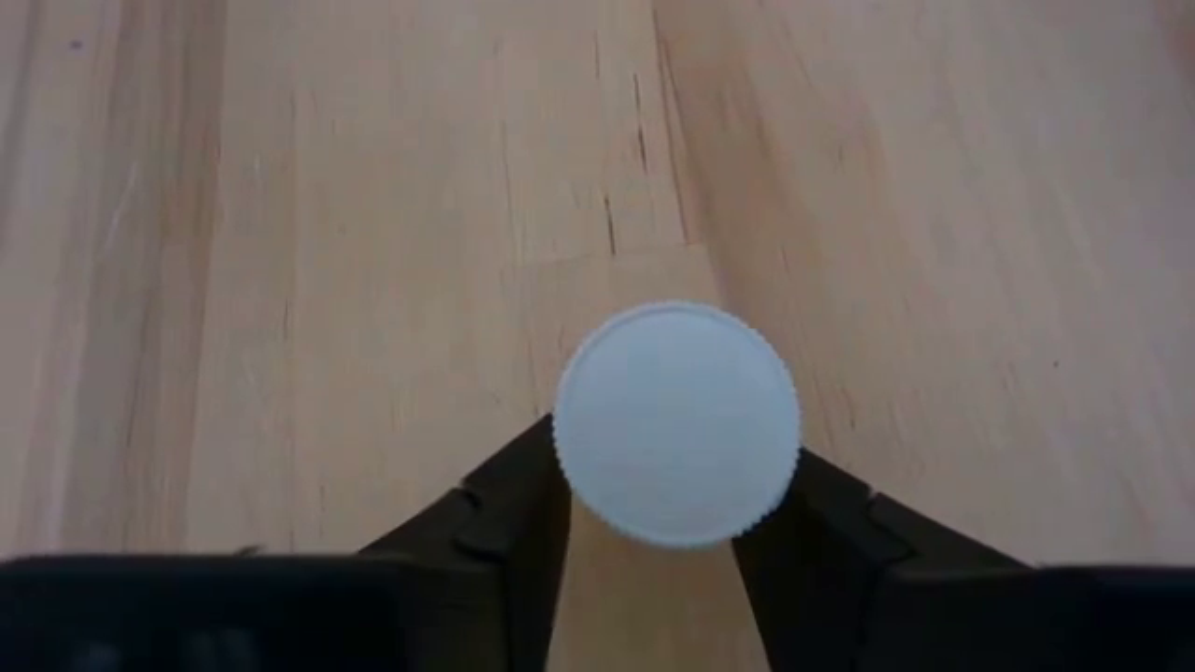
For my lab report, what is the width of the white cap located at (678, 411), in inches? 1.0 inches
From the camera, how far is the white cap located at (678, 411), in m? 0.065 metres
